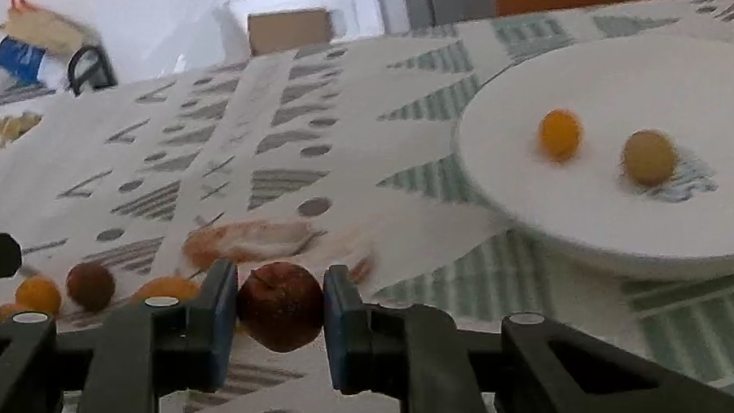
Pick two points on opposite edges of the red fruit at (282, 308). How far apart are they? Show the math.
Physical span: about 1.9 cm
Edges: (261, 266), (301, 346)
Apparent span = sqrt((301 - 261)^2 + (346 - 266)^2) = 89 px
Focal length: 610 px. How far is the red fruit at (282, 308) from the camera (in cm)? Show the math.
Depth = focal length * physical span / apparent span = 610 * 1.9 / 89 = 13.0 cm
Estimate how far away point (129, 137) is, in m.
0.497
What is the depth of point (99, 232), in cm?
36.6
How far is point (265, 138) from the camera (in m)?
0.414
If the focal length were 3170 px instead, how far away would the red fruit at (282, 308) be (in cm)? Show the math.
Depth = focal length * physical span / apparent span = 3170 * 1.9 / 89 = 67.7 cm
